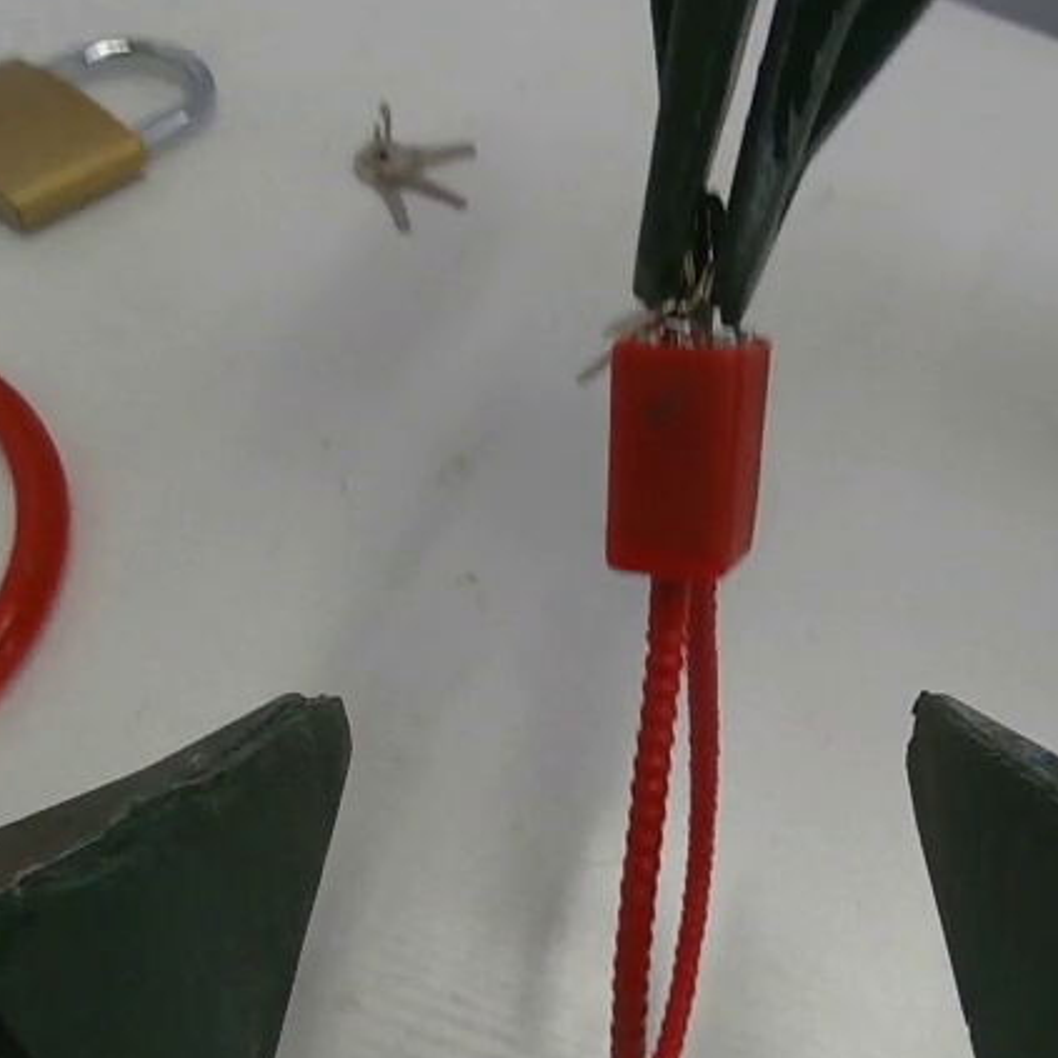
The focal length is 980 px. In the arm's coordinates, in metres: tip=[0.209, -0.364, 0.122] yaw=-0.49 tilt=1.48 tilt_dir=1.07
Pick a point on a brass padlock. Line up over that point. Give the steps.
Brass padlock: at (11, 128)
Where the gripper would land: (622, 718)
Error right in the picture ≈ -0.194 m
Error up in the picture ≈ 0.234 m
Picture right, in the arm's axes = (cos(yaw), sin(yaw)) = (cos(-0.49), sin(-0.49)) = (0.882, -0.471)
Picture up, in the arm's axes = (-sin(yaw), cos(yaw)) = (0.471, 0.882)
Move = error right × picture right + error up × picture up = -0.194 × (0.882, -0.471) + 0.234 × (0.471, 0.882) = (-0.061, 0.298) m
New position = tip + move = (0.209, -0.364) + (-0.061, 0.298) = (0.148, -0.066) m
Length of the move = √((-0.061)² + 0.298²) = 0.304 m
Lined up to begin with (within 0.02 m)? 0.304 ≥ 0.02, so no
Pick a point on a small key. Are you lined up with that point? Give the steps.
Small key: at (388, 166)
Where the gripper would land: (622, 718)
Error right in the picture ≈ -0.077 m
Error up in the picture ≈ 0.266 m
Picture right, in the arm's axes = (cos(yaw), sin(yaw)) = (cos(-0.49), sin(-0.49)) = (0.882, -0.471)
Picture up, in the arm's axes = (-sin(yaw), cos(yaw)) = (0.471, 0.882)
Move = error right × picture right + error up × picture up = -0.077 × (0.882, -0.471) + 0.266 × (0.471, 0.882) = (0.057, 0.271) m
New position = tip + move = (0.209, -0.364) + (0.057, 0.271) = (0.266, -0.093) m
Length of the move = √(0.057² + 0.271²) = 0.277 m
Lined up (within 0.02 m)? 0.277 ≥ 0.02, so no
